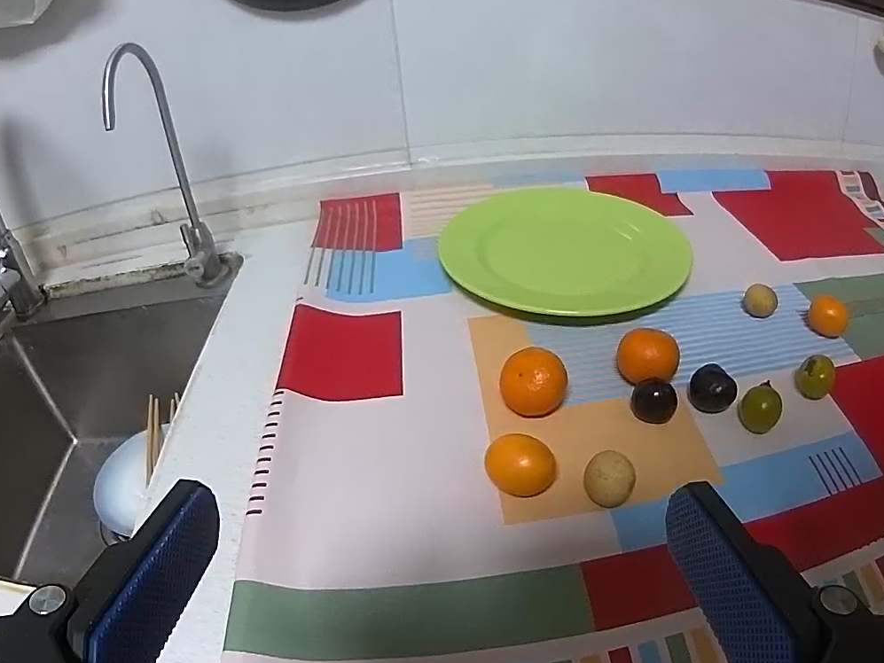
- A person stands across from the camera looking straight at it. To that person, is the orange located at 535,374 on the left or right side of the tap located at 7,267?
- Left
- Counting items across the picture from one side, which side, right or left, should you count from for the orange located at 535,374 to be counted before the tap located at 7,267?
- Right
- Pulled directly away from the camera, would the orange located at 535,374 lead the way ahead of the tap located at 7,267?
- No
- If the tap located at 7,267 were perfectly sharp in this shot, would any blur on the orange located at 535,374 come from it being in front of the focus or behind the focus?
- In front of the focus
